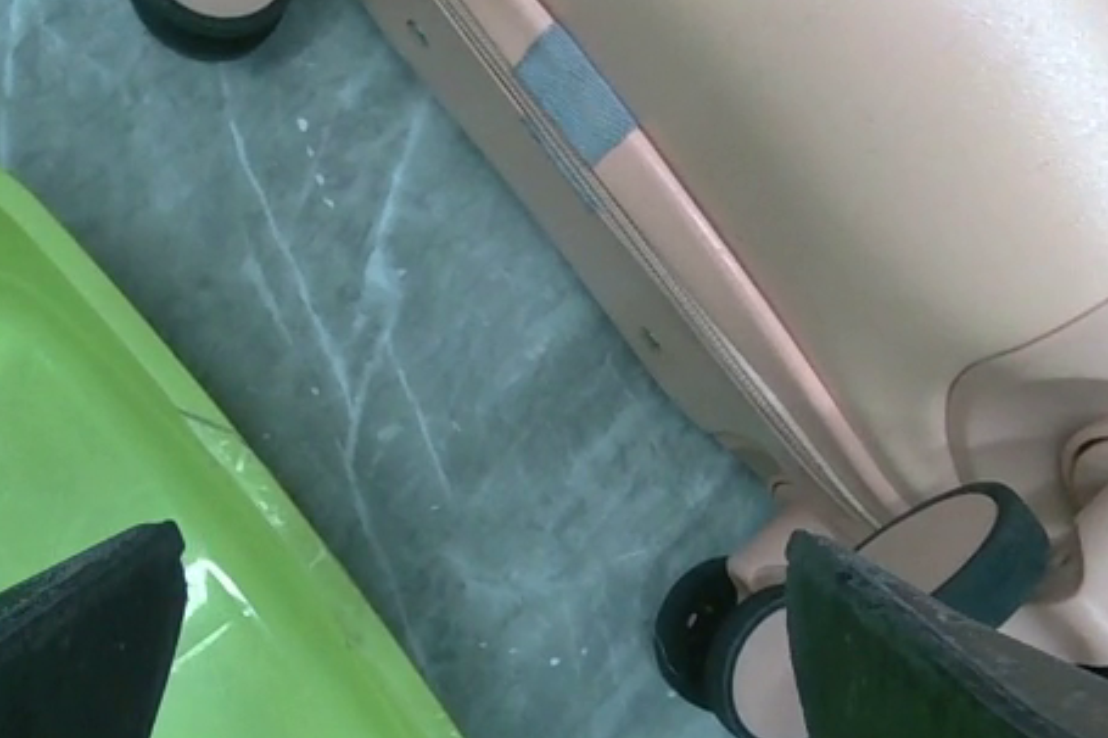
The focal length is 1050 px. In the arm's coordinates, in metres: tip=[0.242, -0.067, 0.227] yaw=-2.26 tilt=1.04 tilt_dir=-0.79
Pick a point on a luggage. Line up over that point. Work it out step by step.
Luggage: pixel (1006, 140)
Going straight down, the gripper lands at: (395, 569)
Offset right in the picture ≈ 0.091 m
Offset up in the picture ≈ 0.071 m
Picture right, in the arm's axes = (cos(yaw), sin(yaw)) = (cos(-2.26), sin(-2.26)) = (-0.636, -0.772)
Picture up, in the arm's axes = (-sin(yaw), cos(yaw)) = (0.772, -0.636)
Move = offset right * picture right + offset up * picture up = 0.091 * (-0.636, -0.772) + 0.071 * (0.772, -0.636) = (-0.003, -0.115) m
Target = tip + move = (0.242, -0.067) + (-0.003, -0.115) = (0.239, -0.182) m
Length of the move = sqrt((-0.003)^2 + (-0.115)^2) = 0.115 m
Already lined up (within 0.02 m)? 0.115 >= 0.02, so no
